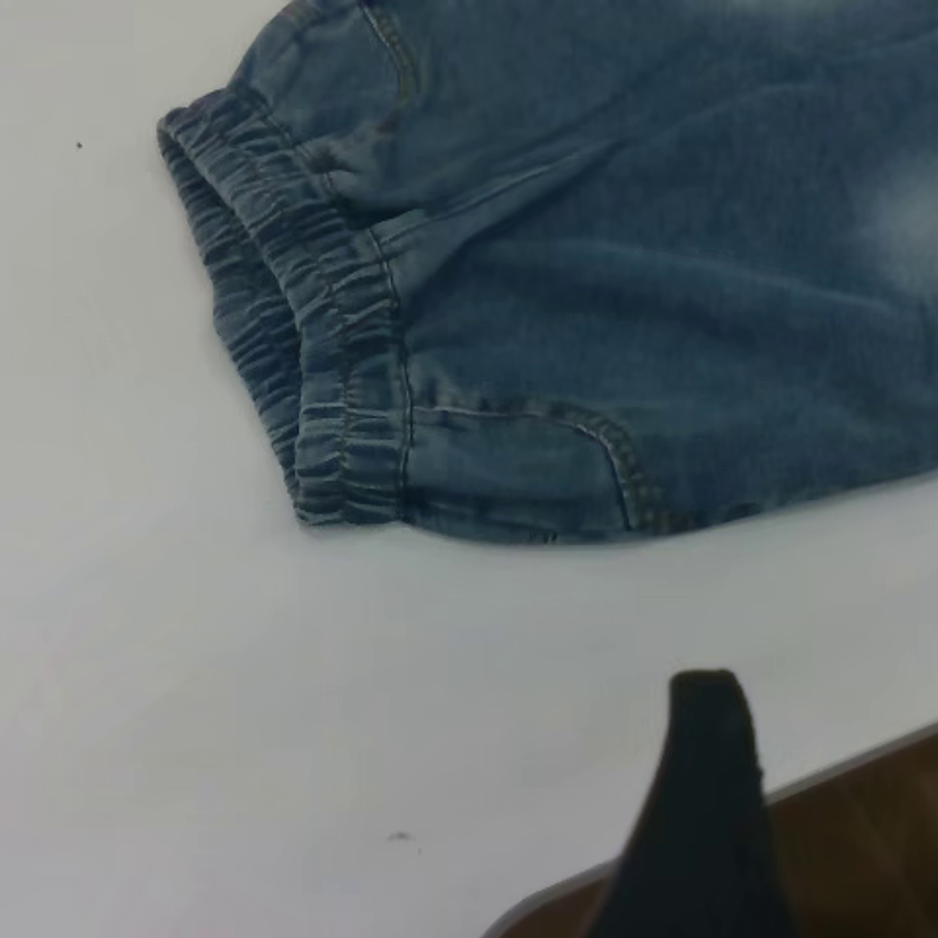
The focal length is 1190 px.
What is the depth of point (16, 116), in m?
0.59
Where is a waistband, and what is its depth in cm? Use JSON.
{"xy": [305, 311], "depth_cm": 48.7}
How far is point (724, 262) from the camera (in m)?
0.49
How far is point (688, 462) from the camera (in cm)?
46.4
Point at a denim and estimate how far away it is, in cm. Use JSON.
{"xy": [587, 268], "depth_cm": 49.1}
